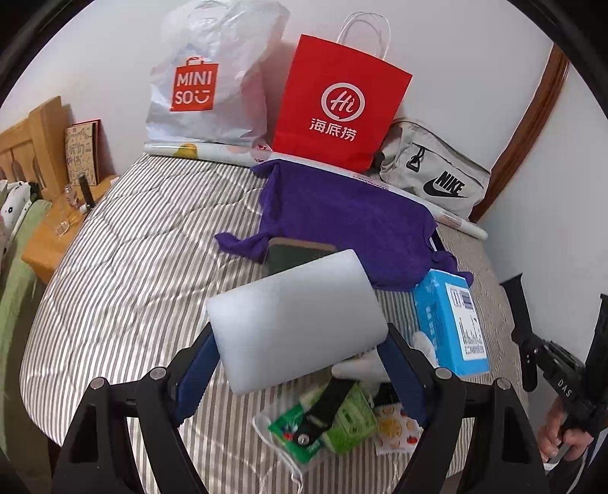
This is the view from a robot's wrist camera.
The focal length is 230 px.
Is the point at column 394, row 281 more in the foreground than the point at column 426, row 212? yes
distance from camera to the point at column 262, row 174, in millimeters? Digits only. 394
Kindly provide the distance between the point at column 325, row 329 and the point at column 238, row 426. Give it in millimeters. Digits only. 162
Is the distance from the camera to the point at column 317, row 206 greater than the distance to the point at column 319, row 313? yes
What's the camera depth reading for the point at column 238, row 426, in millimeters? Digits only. 177
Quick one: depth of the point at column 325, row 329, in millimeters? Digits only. 101
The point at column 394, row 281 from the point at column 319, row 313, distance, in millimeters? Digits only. 242
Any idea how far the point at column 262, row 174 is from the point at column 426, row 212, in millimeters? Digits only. 345
